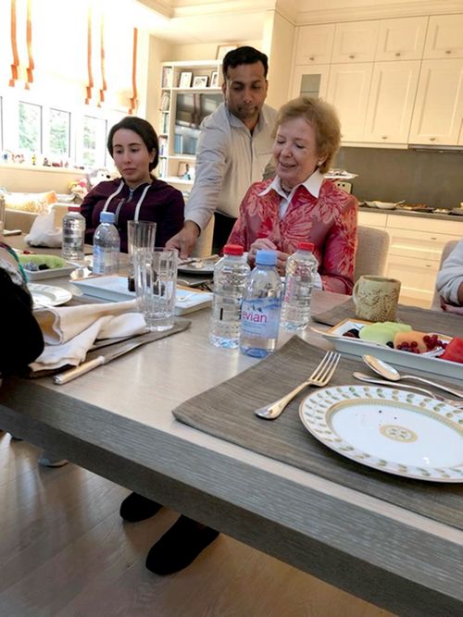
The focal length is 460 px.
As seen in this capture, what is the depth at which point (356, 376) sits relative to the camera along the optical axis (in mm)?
665

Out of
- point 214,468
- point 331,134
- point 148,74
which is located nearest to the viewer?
point 214,468

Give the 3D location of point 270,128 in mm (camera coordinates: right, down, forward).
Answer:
(186, -855, 2186)

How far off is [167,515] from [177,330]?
86cm

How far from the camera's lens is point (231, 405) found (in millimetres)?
538

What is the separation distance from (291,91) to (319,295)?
4242 millimetres

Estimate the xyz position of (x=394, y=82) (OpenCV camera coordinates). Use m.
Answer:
(1.54, -2.13, 4.36)

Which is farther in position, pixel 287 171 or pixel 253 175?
pixel 253 175

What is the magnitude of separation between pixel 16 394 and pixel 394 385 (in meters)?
0.50

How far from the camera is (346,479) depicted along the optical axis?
0.42 meters

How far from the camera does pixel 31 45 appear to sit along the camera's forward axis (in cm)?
461

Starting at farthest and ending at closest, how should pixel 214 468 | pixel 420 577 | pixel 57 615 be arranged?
pixel 57 615 > pixel 214 468 > pixel 420 577

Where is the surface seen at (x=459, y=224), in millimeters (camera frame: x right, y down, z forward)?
(2023, -747, 4094)

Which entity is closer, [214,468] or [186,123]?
[214,468]

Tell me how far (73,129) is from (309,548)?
19.4ft

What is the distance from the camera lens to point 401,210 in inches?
170

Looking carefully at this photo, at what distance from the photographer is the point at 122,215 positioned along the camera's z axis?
6.51ft

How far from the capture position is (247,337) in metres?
0.74

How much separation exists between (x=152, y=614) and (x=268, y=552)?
2.73 feet

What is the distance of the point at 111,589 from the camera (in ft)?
3.67

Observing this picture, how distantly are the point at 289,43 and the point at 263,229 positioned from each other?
3.86 m

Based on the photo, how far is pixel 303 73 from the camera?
15.4 ft
